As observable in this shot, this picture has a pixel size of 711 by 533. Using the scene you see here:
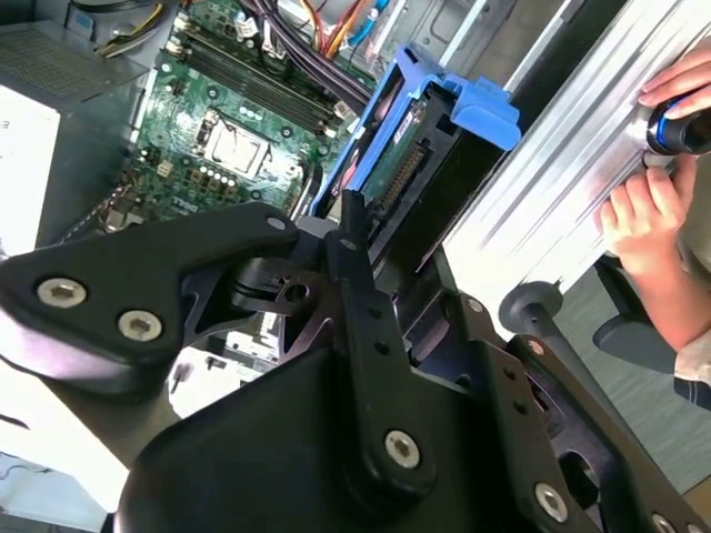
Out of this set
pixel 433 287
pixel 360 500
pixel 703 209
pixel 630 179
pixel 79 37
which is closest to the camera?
pixel 360 500

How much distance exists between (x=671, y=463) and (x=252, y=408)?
9.779ft

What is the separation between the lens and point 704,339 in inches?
22.57

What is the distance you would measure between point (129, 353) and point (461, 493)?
5.6 cm

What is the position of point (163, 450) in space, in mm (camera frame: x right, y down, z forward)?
(-25, 25, 57)

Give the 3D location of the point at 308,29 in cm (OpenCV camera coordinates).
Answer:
(-4.1, -20.8, 38.6)

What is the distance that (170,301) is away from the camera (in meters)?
0.073

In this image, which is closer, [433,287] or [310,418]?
[310,418]

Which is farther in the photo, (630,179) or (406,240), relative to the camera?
(630,179)

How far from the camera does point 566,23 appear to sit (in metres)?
0.241

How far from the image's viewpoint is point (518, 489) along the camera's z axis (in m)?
0.068

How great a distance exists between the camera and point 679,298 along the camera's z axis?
1.793ft

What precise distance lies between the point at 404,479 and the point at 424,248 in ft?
0.285

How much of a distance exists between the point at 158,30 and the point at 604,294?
5.489ft

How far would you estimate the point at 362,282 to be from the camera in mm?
100

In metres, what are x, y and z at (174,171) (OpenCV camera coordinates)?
(-0.181, -0.093, 0.440)

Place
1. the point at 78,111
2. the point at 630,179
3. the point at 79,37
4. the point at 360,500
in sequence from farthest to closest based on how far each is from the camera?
the point at 630,179 > the point at 79,37 > the point at 78,111 > the point at 360,500

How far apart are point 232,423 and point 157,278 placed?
0.029 m

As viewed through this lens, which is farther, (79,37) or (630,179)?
(630,179)

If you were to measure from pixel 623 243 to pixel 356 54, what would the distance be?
34.9 centimetres

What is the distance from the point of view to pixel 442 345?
0.390ft

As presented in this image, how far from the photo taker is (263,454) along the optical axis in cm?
6.3

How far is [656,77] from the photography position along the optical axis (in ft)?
1.352
